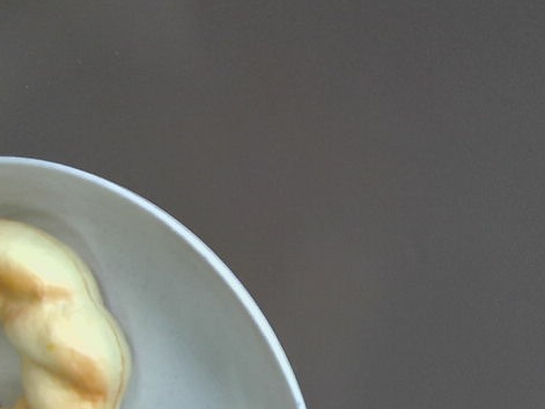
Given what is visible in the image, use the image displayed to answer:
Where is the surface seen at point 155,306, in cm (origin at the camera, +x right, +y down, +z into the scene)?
(-4.0, 3.5, 18.2)

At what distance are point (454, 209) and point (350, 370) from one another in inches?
4.02

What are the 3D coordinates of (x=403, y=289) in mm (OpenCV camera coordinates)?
(68, 44, 277)

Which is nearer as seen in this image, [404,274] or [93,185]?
[93,185]

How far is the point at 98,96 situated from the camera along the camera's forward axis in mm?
324

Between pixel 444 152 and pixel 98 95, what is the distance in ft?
0.668

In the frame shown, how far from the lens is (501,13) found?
252mm

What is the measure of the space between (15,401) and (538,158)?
0.241 metres

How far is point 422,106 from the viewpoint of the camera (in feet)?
0.876

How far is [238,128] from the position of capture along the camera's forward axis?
298 millimetres

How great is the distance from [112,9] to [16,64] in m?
0.078

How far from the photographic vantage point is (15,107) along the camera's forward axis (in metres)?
0.345

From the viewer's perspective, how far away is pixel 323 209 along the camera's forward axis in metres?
0.287

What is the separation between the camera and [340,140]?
0.281 m

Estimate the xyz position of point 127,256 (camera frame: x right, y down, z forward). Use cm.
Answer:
(-4.8, 1.7, 17.8)

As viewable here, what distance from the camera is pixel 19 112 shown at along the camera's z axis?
0.344 meters

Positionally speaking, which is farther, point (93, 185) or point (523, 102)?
point (523, 102)

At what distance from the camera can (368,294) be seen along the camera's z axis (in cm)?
28.3

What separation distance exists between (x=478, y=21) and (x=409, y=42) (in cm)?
3.3

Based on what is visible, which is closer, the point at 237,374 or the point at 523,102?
the point at 237,374

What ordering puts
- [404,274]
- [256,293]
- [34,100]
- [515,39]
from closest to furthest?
[515,39] → [404,274] → [256,293] → [34,100]

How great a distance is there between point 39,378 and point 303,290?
0.156 meters

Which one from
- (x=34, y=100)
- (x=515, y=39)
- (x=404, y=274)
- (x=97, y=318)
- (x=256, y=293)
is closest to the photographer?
(x=97, y=318)
